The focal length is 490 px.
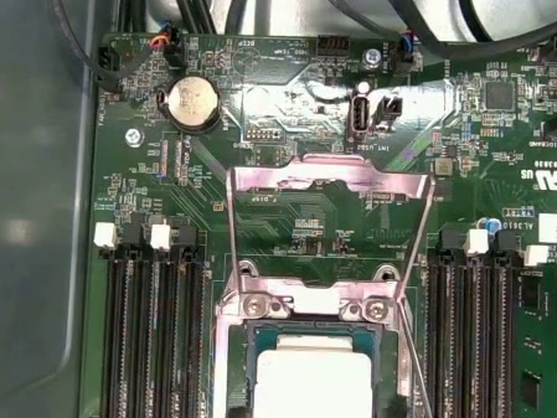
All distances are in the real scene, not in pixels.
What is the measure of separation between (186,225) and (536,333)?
0.445ft

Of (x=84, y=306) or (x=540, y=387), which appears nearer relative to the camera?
(x=540, y=387)

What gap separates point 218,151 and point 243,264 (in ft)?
0.152

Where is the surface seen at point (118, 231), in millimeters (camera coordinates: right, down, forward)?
(-61, 9, 187)

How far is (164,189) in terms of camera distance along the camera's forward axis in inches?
7.82

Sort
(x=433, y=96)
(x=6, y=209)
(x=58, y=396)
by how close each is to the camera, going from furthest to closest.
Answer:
(x=433, y=96)
(x=58, y=396)
(x=6, y=209)

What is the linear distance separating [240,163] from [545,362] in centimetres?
13.3

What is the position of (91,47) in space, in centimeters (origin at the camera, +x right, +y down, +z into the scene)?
(-7.5, -6.4, 19.8)

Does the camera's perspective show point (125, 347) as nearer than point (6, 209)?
No

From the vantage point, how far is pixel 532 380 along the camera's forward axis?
16.9cm

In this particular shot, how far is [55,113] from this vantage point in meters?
0.174

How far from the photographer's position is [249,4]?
22.2 centimetres

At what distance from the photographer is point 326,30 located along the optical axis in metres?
0.218

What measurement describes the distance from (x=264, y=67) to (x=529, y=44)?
10.5 centimetres

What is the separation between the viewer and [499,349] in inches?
7.28

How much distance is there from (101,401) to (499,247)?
0.160 meters

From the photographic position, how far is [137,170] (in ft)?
0.655

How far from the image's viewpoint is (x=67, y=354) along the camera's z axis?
0.185 m

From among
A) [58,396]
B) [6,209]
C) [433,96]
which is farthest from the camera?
[433,96]

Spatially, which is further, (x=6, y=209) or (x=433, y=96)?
(x=433, y=96)

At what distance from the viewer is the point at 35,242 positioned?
162 mm

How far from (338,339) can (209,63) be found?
12.2 centimetres

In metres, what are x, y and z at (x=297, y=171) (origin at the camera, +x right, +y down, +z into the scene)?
(0.007, -0.015, 0.194)
